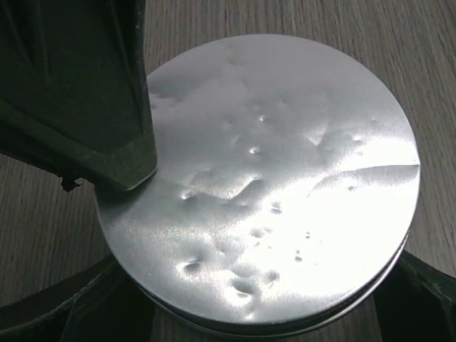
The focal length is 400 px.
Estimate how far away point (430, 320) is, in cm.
8.8
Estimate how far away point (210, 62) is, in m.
0.111
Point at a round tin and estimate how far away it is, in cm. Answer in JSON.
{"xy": [253, 321], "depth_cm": 8.5}
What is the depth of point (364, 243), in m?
0.090
